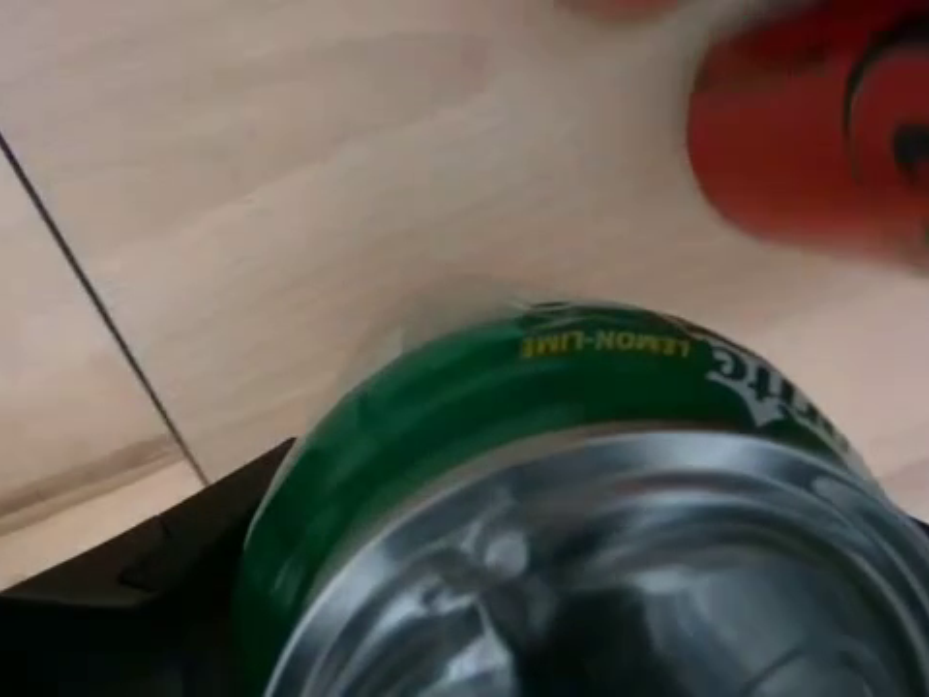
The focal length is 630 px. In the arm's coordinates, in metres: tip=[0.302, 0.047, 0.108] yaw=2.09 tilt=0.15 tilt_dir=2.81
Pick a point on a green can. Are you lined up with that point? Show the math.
Green can: at (579, 419)
Going straight down, the gripper lands at: (464, 350)
Error right in the image ≈ -0.003 m
Error up in the image ≈ 0.025 m (measured parallel to the ground, though from here the point appears below the landing spot)
Image right, in the arm's axes = (cos(yaw), sin(yaw)) = (cos(2.09), sin(2.09)) = (-0.496, 0.868)
Image up, in the arm's axes = (-sin(yaw), cos(yaw)) = (-0.868, -0.496)
Move = error right · image right + error up · image up = -0.003 · (-0.496, 0.868) + 0.025 · (-0.868, -0.496) = (-0.020, -0.015) m
Goal = tip + move = (0.302, 0.047) + (-0.020, -0.015) = (0.282, 0.032) m
Distance to move = √((-0.020)² + (-0.015)²) = 0.025 m
Lined up (within 0.02 m)? 0.025 ≥ 0.02, so no
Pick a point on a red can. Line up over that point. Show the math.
Red can: at (883, 115)
Going straight down, the gripper lands at: (464, 350)
Error right in the image ≈ 0.064 m
Error up in the image ≈ 0.058 m
Image right, in the arm's axes = (cos(yaw), sin(yaw)) = (cos(2.09), sin(2.09)) = (-0.496, 0.868)
Image up, in the arm's axes = (-sin(yaw), cos(yaw)) = (-0.868, -0.496)
Move = error right · image right + error up · image up = 0.064 · (-0.496, 0.868) + 0.058 · (-0.868, -0.496) = (-0.082, 0.027) m
Goal = tip + move = (0.302, 0.047) + (-0.082, 0.027) = (0.220, 0.074) m
Distance to move = √((-0.082)² + 0.027²) = 0.086 m
Lined up before the move (within 0.02 m)? 0.086 ≥ 0.02, so no
